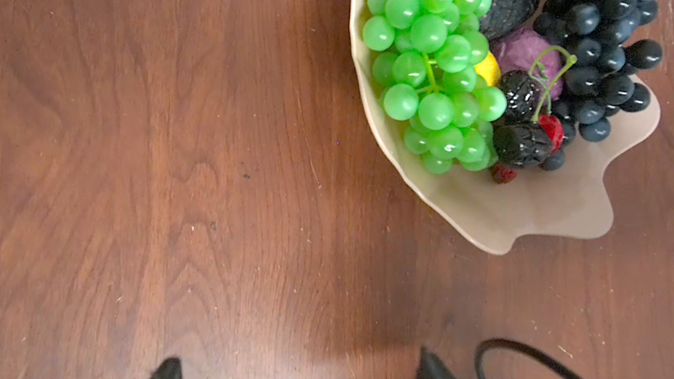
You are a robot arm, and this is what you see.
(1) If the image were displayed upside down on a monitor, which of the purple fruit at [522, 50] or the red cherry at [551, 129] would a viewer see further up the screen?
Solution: the red cherry
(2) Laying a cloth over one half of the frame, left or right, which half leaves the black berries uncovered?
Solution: left
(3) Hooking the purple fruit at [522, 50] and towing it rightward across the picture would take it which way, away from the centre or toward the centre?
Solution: away from the centre
